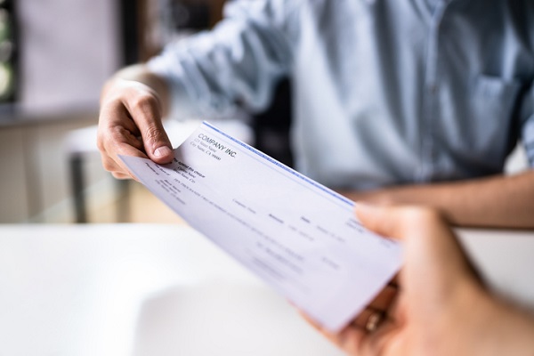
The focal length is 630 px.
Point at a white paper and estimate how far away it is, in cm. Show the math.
Position in the image: (276, 223)
Edge pixels: (121, 157), (377, 290)
Size in pixels = √((377 − 121)² + (290 − 157)²) = 288 px
Actual size ≈ 19.0 cm
Distance from the camera = focal length × actual size / size in pixels = 630 × 19.0 / 288 = 41.6 cm
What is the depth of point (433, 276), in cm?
37.1
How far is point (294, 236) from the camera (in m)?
0.406
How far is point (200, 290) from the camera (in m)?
0.574
